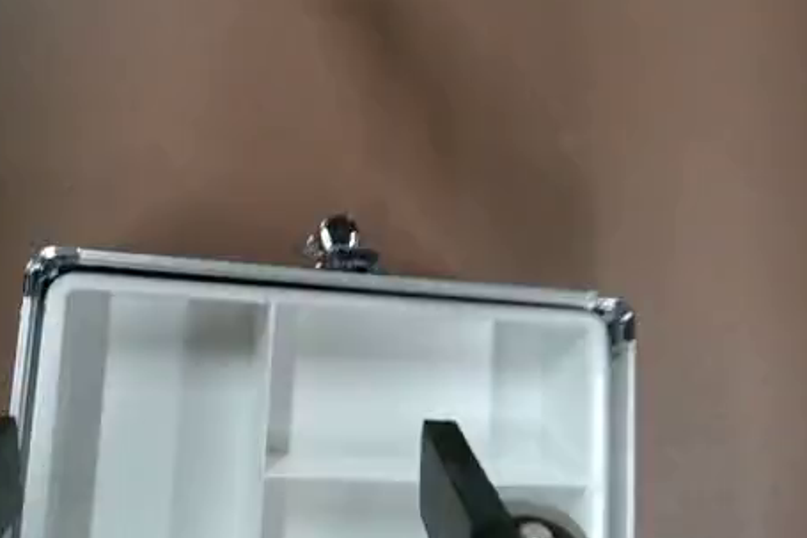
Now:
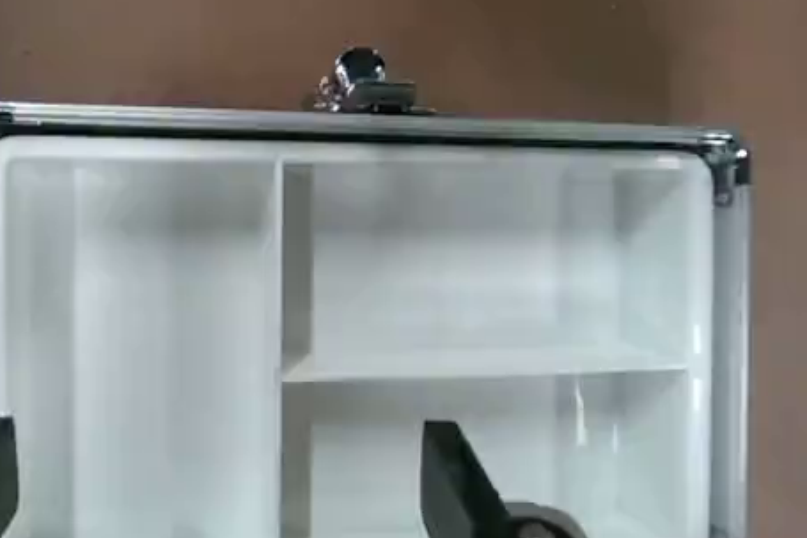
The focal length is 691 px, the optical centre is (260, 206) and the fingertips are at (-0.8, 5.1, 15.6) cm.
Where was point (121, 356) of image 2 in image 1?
[137, 450]
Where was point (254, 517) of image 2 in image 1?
out of view
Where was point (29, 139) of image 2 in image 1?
[85, 275]
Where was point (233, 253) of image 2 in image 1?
[231, 371]
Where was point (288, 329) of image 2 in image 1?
[272, 435]
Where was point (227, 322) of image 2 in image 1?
[224, 427]
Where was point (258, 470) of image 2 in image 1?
out of view
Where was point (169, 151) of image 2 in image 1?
[188, 290]
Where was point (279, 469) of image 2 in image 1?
out of view
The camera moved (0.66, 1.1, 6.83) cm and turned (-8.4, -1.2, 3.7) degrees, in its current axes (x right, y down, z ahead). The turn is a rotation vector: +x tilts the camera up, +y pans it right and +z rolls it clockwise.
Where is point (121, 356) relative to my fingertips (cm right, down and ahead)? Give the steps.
Match in image 1: (137, 450)
Lens distortion: small
With the camera's turn undone = (137, 450) rotated by (8.4, 1.2, -3.7) degrees = (169, 347)
Shift in x = 169 − 121 = 48 px
Pixels from centre = 169 − 260 = -91 px
Depth = (focal length × move right − pixels from centre × move ahead) / shift = (691 × 0.66 − (-91) × 6.83) / 48 = (456.06 − (-621.53)) / 48 = 1077.59 / 48 = 22.4 cm
Right of the camera = (x − centre x) × depth / focal length = (121 − 260) × 22.4 / 691 = -4.5 cm
Down from the camera = (y − centre y) × depth / focal length = (356 − 206) × 22.4 / 691 = 4.9 cm
From the fingertips = (right, down, depth) − fingertips = (-4.5, 4.9, 22.4) − (-0.8, 5.1, 15.6) = (-3.7, -0.2, 6.8) cm
Would closing now pinch that exact spot? no
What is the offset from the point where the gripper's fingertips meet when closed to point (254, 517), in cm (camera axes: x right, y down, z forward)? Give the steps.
Match in image 1: out of view, so can't triangulate
Estimated depth ≈ 23.8 cm
Right of the camera = (x − centre x) × depth / focal length = (254 − 260) × 23.8 / 691 = -0.2 cm
Down from the camera = (y − centre y) × depth / focal length = (517 − 206) × 23.8 / 691 = 10.7 cm
From the fingertips = (right, down, depth) − fingertips = (-0.2, 10.7, 23.8) − (-0.8, 5.1, 15.6) = (0.6, 5.6, 8.2) cm
Would closing now pinch that exact spot? no
